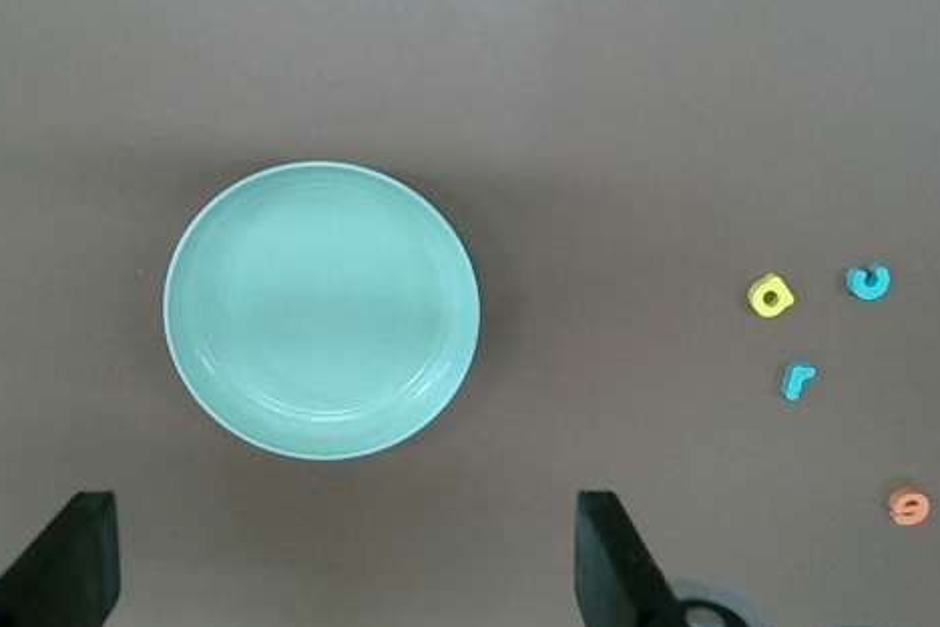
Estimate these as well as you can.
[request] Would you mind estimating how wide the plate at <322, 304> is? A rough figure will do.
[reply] 0.20m.
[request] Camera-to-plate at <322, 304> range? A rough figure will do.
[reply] 0.51m.
